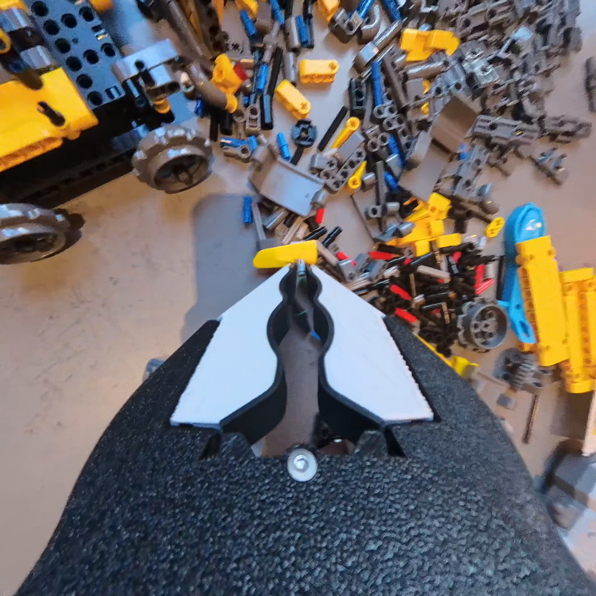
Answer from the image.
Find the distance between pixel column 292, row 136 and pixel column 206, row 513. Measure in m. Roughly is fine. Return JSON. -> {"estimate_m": 0.18}
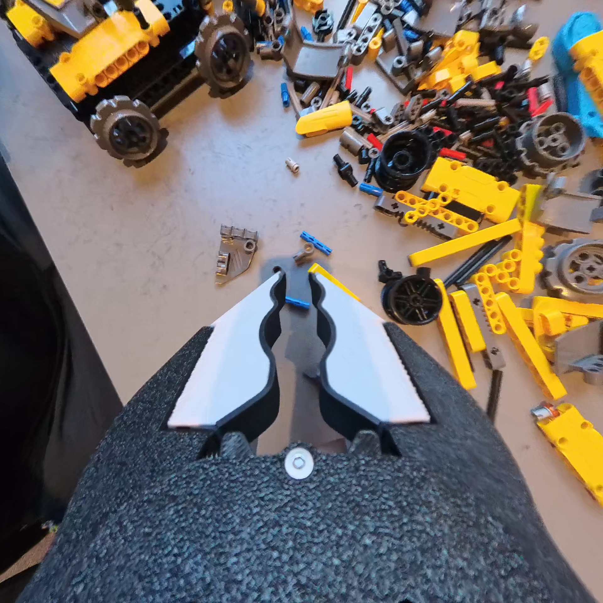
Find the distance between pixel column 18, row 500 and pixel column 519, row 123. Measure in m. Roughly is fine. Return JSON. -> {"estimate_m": 0.53}
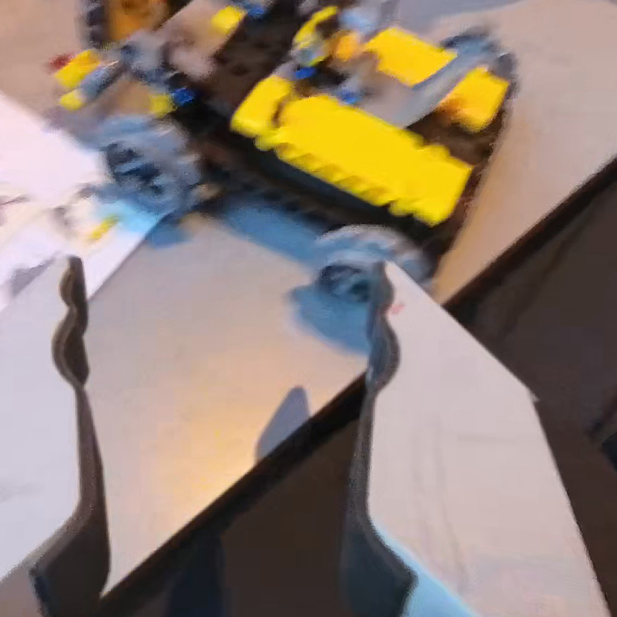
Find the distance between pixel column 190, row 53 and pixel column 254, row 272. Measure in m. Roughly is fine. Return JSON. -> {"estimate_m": 0.08}
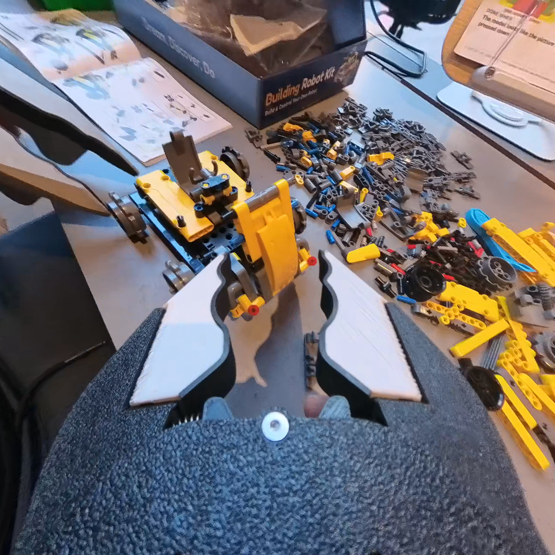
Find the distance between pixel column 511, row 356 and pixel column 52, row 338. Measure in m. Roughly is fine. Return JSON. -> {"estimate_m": 0.43}
